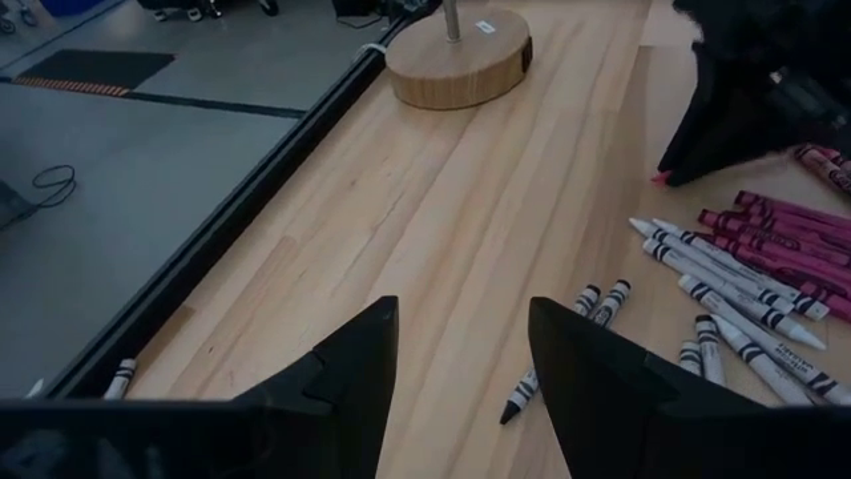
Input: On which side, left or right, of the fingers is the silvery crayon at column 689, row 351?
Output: Right.
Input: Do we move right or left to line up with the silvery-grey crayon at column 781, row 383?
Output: Right.
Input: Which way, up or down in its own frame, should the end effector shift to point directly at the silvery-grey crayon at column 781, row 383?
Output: Down.
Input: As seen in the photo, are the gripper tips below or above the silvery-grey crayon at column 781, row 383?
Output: Above.
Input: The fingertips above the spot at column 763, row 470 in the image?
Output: Yes.
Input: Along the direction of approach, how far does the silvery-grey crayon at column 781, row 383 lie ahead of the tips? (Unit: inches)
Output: Approximately 2.4 inches.
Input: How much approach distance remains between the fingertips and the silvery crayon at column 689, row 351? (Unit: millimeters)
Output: Approximately 81 millimeters.
